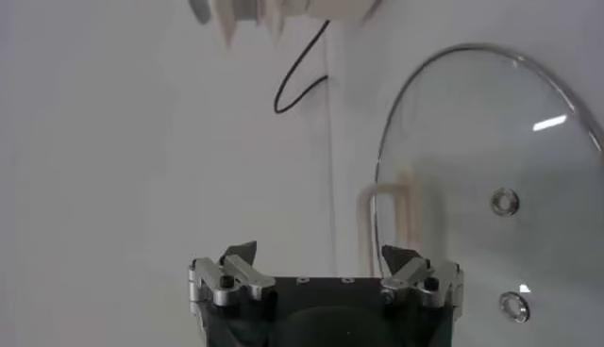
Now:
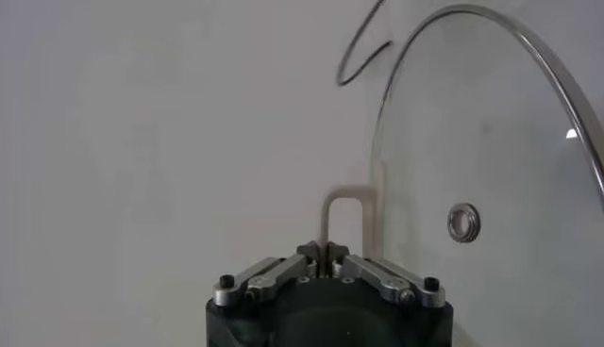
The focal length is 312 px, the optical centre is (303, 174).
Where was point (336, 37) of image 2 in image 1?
[277, 68]
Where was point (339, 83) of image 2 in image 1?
[276, 111]
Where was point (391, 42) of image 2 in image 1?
[327, 77]
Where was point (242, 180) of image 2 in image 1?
[180, 195]
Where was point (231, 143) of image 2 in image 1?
[172, 160]
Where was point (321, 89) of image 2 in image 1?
[261, 114]
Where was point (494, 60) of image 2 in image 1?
[384, 112]
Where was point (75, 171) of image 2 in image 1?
[2, 179]
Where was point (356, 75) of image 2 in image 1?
[293, 104]
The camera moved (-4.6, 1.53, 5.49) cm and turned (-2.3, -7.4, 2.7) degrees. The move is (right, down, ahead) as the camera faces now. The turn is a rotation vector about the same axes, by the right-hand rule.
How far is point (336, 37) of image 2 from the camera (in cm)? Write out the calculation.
Same point in image 1: (277, 68)
Lens distortion: small
Corrected for the turn = (277, 68) rotated by (2.3, 7.4, -2.7) degrees = (312, 55)
Disparity in x = 312 - 336 = -24 px
Pixels from centre = 312 - 303 = 9 px
Depth = (focal length * move right - pixels from centre * move ahead) / disparity = (312 * (-4.6) - 9 * 5.49) / (-24) = (-1435.2 - 49.41) / (-24) = -1484.61 / (-24) = 61.9 cm
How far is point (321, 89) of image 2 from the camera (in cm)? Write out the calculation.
Same point in image 1: (261, 114)
Lens distortion: small
Corrected for the turn = (261, 114) rotated by (2.3, 7.4, -2.7) degrees = (298, 103)
Disparity in x = 298 - 321 = -23 px
Pixels from centre = 298 - 303 = -5 px
Depth = (focal length * move right - pixels from centre * move ahead) / disparity = (312 * (-4.6) - (-5) * 5.49) / (-23) = (-1435.2 - (-27.45)) / (-23) = -1407.75 / (-23) = 61.2 cm
